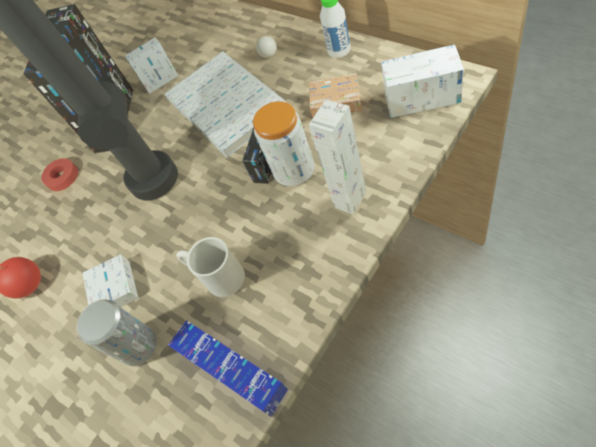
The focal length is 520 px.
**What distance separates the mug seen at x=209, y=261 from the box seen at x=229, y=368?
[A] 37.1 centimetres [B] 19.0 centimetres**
[B] 19.0 centimetres

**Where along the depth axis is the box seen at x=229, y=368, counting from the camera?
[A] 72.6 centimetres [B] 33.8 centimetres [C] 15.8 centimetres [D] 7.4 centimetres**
[A] 72.6 centimetres

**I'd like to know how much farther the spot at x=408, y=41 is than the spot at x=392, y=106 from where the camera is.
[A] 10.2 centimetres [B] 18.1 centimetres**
[B] 18.1 centimetres

